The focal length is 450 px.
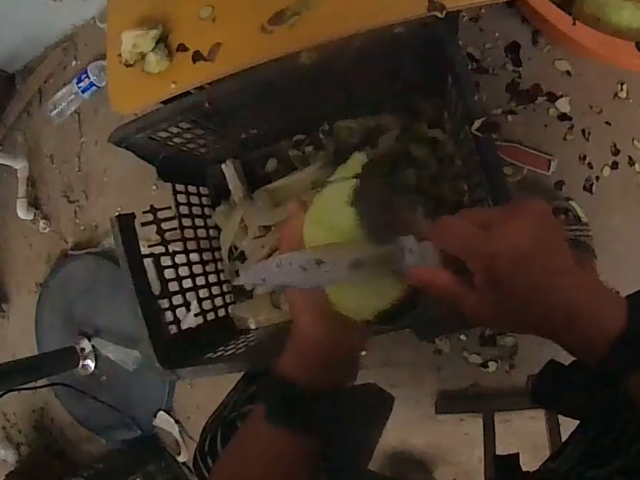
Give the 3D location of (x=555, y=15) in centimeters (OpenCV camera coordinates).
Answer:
(31.7, -31.6, 49.3)

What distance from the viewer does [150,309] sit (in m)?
0.578

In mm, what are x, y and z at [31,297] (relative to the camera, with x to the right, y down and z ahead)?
(-715, 138, 915)

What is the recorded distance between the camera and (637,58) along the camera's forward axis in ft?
1.459

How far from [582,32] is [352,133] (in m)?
0.393

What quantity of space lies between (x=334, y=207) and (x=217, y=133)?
43.8cm

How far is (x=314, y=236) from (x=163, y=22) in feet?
1.393

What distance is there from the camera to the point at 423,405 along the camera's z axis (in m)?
0.719

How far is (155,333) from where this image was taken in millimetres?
566

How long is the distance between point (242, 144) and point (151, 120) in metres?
0.193

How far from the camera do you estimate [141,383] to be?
0.786m

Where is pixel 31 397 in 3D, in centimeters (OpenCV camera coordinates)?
(-80.1, 41.8, 96.3)

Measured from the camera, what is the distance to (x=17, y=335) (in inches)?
36.28

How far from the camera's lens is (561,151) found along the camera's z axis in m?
0.669

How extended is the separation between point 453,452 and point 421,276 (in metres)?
0.591

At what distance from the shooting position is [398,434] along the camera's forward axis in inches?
28.51

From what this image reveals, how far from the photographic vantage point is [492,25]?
684mm
